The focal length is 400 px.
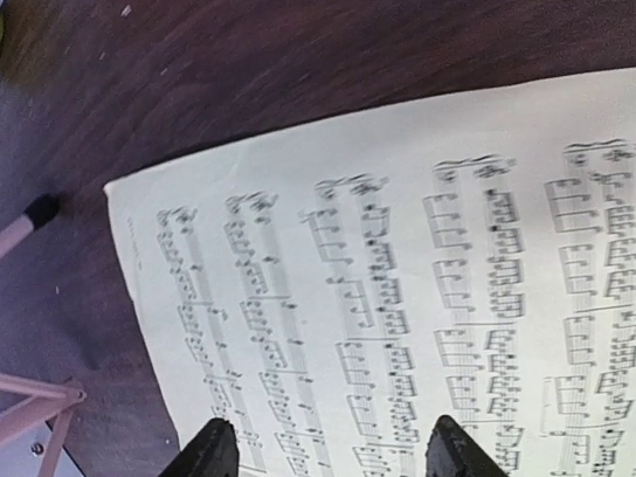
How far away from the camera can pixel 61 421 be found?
0.772 feet

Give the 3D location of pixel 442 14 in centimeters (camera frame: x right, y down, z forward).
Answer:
(4.4, -7.8, 11.9)

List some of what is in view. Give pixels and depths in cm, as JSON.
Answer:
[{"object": "sheet", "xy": [412, 274], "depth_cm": 14.7}]

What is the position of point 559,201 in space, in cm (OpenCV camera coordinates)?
(8.2, -1.2, 11.7)

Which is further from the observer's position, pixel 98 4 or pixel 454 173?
pixel 98 4

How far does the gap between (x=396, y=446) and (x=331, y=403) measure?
0.125 feet

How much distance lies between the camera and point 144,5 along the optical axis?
174mm

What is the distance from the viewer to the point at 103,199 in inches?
8.65

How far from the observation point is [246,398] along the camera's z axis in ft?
0.67

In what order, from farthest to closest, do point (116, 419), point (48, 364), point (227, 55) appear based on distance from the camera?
point (48, 364)
point (116, 419)
point (227, 55)

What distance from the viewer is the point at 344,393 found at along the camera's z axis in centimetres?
17.4

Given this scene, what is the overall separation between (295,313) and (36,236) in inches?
9.93

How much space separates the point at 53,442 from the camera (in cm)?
21.8

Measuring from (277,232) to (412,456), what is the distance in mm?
124

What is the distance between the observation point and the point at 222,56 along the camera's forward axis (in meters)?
0.16

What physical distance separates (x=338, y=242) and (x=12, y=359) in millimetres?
513

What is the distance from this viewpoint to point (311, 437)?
0.627ft

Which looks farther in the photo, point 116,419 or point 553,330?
point 116,419
